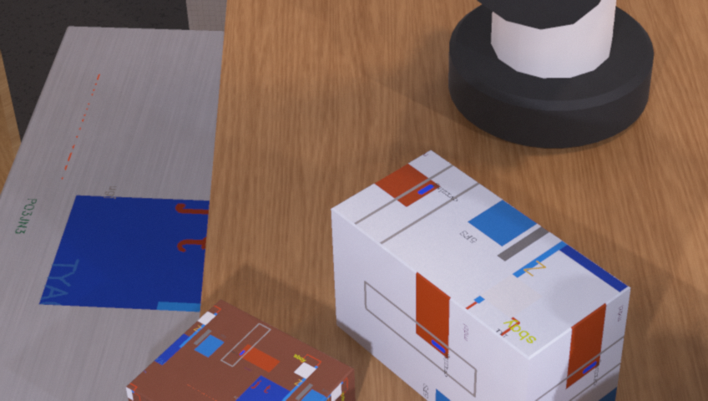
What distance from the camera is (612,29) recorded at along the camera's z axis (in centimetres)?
87.8

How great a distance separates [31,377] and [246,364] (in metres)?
0.116

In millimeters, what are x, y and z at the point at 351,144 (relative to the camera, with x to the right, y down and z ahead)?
(-2, -32, 881)

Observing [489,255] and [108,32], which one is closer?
[489,255]

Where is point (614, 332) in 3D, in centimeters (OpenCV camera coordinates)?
(11.9, 6.0, 68.6)

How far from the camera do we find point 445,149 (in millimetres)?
875

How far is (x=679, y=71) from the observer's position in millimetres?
926

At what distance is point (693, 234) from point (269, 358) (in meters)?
0.251

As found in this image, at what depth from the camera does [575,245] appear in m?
0.812

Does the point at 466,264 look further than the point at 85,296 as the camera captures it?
No

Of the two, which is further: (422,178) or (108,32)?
(108,32)

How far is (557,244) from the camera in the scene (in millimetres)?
695

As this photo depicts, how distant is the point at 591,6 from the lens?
0.801m

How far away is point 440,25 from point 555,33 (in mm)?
137

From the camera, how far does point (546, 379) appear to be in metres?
0.663

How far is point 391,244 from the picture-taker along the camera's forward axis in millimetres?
698

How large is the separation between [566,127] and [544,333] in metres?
0.231
